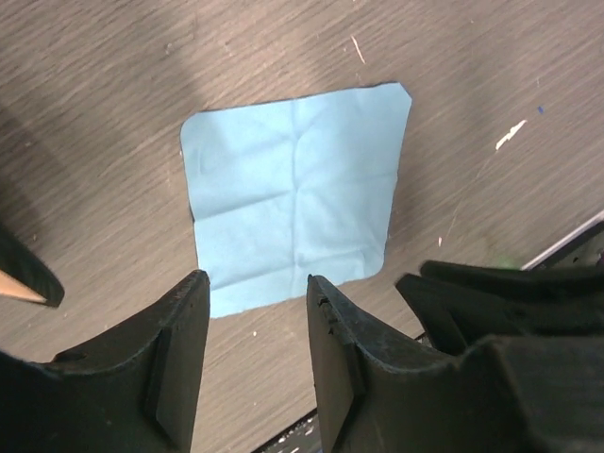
Operator: From the camera, how far is the light blue cloth at (292,160) in millimetres? Roughly is fine.
Robot: 227
Operator: hmm, the light blue cloth at (292,160)... left of my hand or right?
Robot: right
